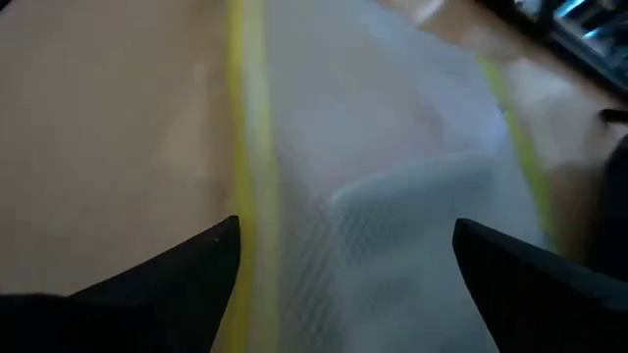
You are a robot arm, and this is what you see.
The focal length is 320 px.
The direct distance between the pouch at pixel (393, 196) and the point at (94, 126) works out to 151 mm.
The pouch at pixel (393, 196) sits 186 mm from the camera.
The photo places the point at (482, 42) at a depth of 366 mm.
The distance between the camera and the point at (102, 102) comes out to 137 mm.
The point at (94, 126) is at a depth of 131 mm.
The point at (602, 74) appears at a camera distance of 490 mm.
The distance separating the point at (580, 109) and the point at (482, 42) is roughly 180 mm.
